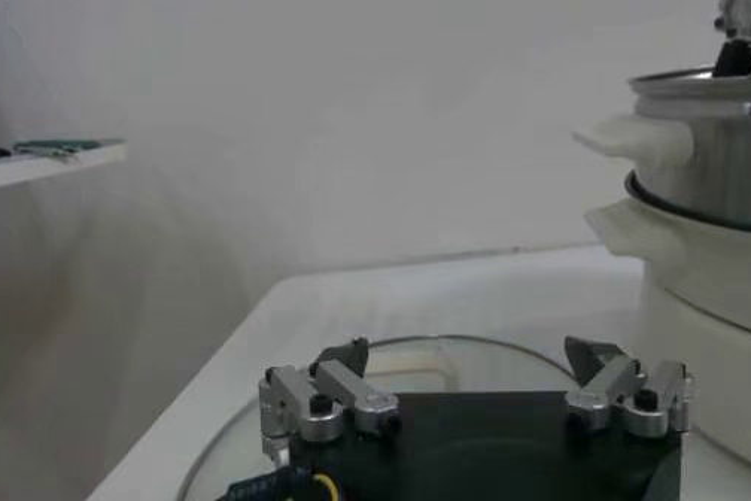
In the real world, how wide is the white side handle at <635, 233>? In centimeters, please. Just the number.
3.0
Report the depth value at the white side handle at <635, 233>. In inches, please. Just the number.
11.7
